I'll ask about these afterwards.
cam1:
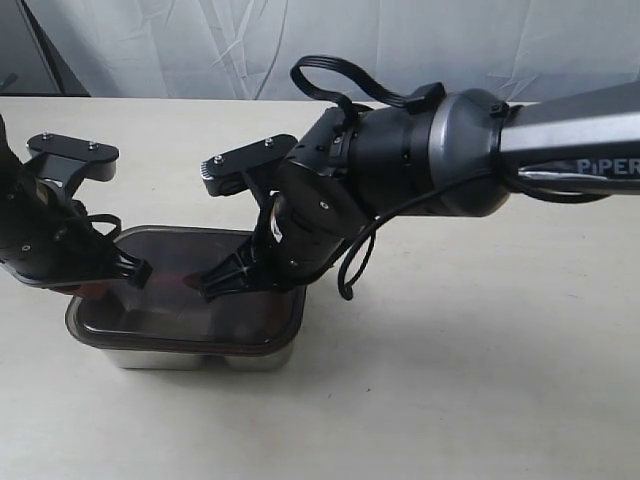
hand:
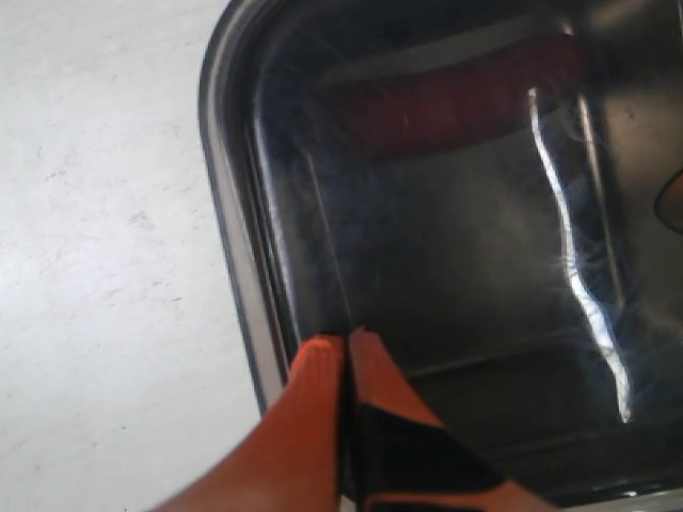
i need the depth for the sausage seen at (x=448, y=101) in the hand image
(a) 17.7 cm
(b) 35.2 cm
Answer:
(a)
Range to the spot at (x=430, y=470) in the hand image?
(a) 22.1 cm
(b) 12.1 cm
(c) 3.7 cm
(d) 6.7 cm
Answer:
(d)
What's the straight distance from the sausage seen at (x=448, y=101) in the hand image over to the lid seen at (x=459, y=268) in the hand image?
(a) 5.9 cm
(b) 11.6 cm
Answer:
(a)
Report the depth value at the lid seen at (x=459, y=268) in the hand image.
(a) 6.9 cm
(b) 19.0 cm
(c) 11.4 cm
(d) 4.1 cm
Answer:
(b)
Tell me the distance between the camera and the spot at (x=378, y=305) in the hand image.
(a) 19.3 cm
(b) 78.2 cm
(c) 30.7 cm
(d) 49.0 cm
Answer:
(a)
